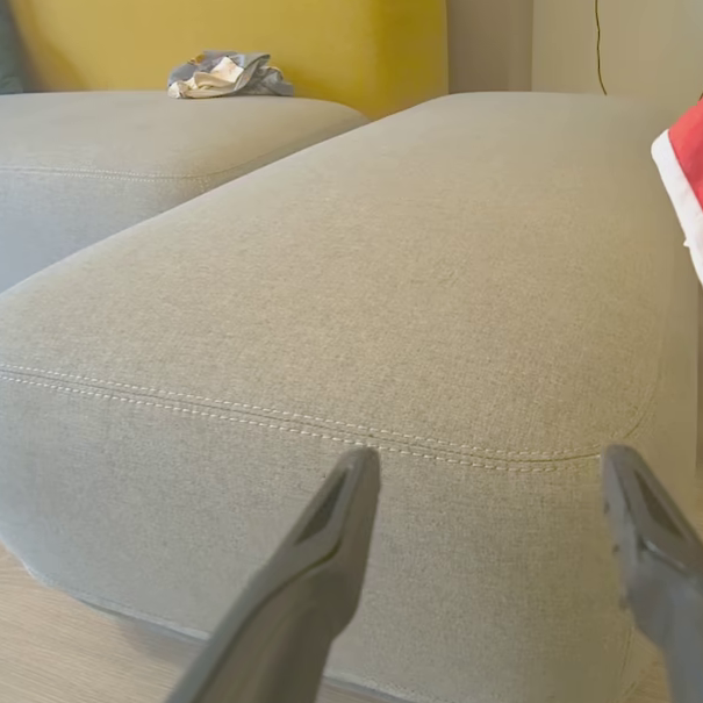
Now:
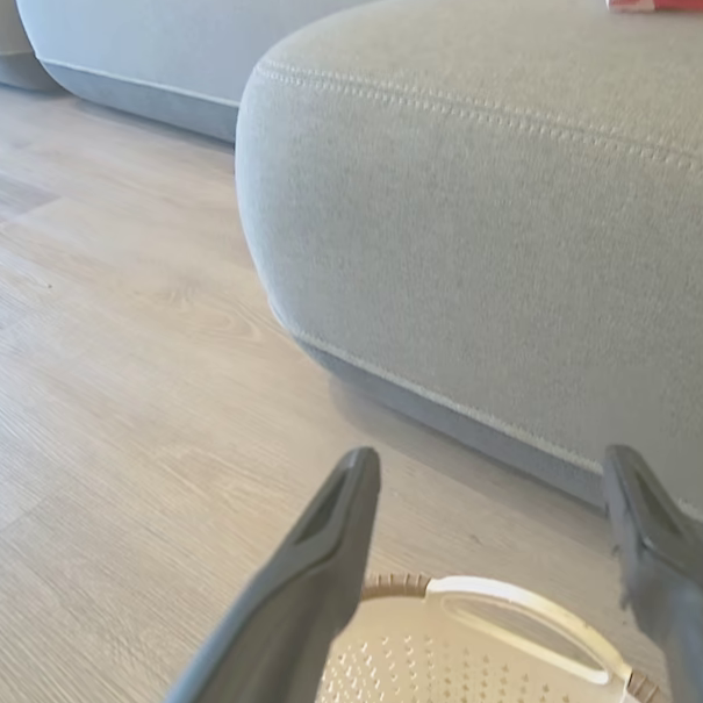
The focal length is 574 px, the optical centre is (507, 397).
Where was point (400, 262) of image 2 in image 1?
[107, 526]
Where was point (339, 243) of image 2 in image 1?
[49, 513]
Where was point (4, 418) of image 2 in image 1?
out of view
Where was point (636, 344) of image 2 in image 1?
hidden
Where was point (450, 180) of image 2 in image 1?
[125, 459]
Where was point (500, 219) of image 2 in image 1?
[178, 490]
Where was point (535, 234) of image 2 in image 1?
[211, 501]
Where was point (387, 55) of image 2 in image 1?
[53, 342]
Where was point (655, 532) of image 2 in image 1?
on the gripper
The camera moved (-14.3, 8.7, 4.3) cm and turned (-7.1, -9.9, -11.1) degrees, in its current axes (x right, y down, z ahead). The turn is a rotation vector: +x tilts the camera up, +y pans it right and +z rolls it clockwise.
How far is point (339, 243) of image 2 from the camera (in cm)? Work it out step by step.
Match in image 1: (49, 513)
Lens distortion: too large to triangulate
Depth ≈ 42.7 cm
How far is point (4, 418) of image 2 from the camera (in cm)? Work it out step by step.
Match in image 1: out of view, so can't triangulate
Depth ≈ 59.1 cm
